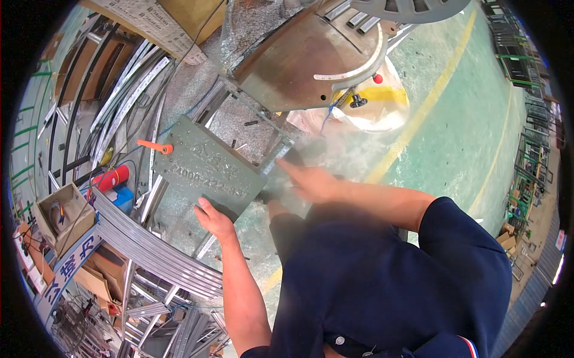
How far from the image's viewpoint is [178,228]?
126.2cm

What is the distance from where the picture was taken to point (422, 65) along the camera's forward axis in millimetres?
1030

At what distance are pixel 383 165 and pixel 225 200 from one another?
125.7 centimetres

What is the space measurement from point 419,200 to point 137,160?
63.42 inches

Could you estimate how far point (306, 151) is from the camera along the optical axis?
123.9 cm

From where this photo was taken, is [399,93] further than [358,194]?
Yes

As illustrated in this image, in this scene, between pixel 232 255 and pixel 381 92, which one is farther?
pixel 381 92

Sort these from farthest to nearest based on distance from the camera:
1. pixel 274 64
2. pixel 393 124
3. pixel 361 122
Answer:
pixel 393 124 > pixel 361 122 > pixel 274 64

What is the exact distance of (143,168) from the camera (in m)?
1.053

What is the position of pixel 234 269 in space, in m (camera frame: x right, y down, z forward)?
(-0.130, 0.191, 0.383)

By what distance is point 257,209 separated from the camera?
1.313 meters

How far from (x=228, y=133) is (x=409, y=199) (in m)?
1.086

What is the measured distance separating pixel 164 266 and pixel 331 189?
62.4cm

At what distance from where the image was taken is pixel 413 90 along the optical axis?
113.2cm

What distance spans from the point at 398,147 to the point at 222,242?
4.759ft

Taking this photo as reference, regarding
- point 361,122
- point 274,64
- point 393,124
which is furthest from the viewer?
point 393,124

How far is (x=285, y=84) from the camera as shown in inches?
16.37

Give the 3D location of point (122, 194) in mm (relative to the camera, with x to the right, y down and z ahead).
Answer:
(-1413, 62, 1067)

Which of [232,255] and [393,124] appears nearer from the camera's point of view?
[232,255]

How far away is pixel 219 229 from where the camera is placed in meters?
0.415

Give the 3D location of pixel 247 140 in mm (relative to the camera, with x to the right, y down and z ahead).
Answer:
(-275, -305, 1144)

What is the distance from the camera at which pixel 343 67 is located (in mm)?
413

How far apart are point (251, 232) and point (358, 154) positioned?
1.001 metres
